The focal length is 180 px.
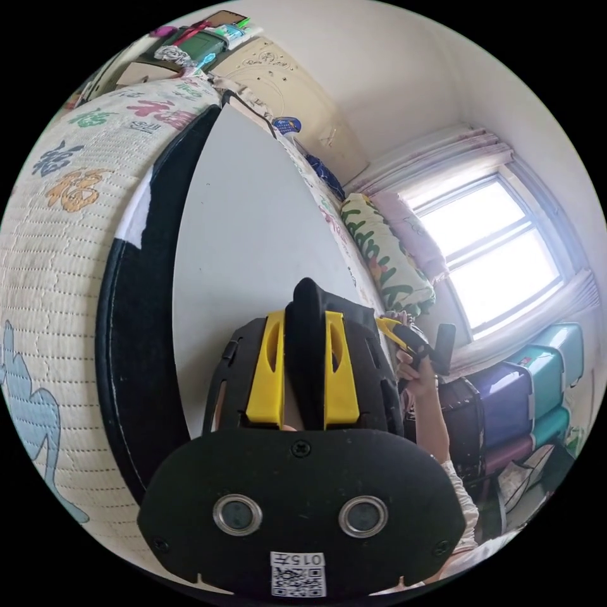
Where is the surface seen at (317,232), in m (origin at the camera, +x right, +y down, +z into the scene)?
(0.035, -0.242, 0.527)

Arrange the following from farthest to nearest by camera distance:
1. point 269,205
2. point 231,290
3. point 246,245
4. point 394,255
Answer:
1. point 394,255
2. point 269,205
3. point 246,245
4. point 231,290

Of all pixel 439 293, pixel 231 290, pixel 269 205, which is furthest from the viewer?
pixel 439 293

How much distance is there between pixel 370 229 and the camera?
48.52 inches

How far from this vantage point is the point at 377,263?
1168 mm

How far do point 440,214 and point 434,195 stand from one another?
0.26 m

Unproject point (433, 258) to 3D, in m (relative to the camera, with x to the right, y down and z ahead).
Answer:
(0.940, -0.375, 1.088)

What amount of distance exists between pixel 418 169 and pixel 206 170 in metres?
2.48

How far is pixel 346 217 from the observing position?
53.87 inches

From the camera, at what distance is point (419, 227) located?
117.4 centimetres

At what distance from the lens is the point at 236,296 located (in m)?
0.18

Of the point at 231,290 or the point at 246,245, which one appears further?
the point at 246,245

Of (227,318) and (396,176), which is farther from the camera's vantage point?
(396,176)

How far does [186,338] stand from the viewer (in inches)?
4.82

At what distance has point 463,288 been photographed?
4.997ft

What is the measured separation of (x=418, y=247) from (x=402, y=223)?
265 mm

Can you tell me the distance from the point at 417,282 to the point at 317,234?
87.0 cm

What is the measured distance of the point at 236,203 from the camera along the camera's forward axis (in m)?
0.24

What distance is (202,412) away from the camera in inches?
4.22

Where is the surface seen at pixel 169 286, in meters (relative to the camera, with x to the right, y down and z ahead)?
(-0.116, -0.019, 0.124)

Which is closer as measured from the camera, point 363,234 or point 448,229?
point 363,234

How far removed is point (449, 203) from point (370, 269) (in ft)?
6.08

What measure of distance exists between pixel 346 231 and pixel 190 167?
1200mm
